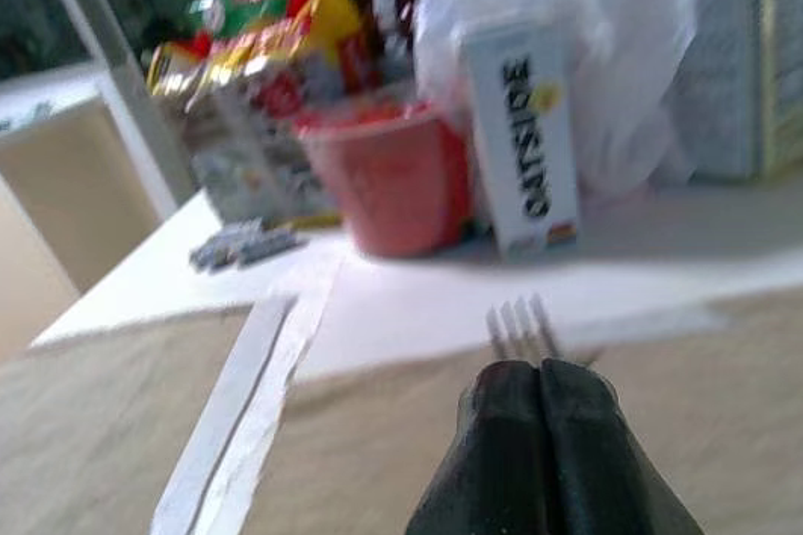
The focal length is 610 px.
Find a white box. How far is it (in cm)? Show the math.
Location: (514, 56)
Opposite edges: (506, 22), (544, 247)
Apparent size = sqrt((544 - 506)^2 + (247 - 22)^2) = 228 px
Actual size: about 11.4 cm
Distance from the camera = focal length * actual size / apparent size = 610 * 11.4 / 228 = 30.5 cm
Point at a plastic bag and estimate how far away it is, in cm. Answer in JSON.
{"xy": [628, 23], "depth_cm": 27.9}
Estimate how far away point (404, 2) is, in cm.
40.5
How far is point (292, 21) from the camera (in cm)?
41.1
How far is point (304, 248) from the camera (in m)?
0.42
